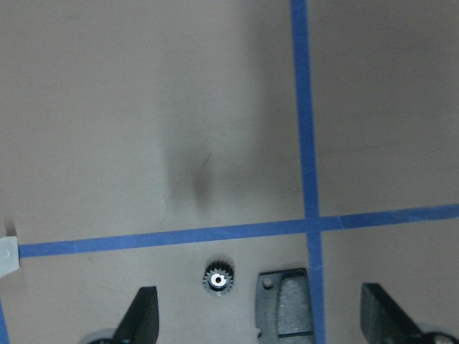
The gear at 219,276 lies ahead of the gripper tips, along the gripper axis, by 74 millimeters.
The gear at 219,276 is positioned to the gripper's left.
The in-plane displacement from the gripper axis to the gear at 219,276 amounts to 22 millimeters left and 24 millimeters down.
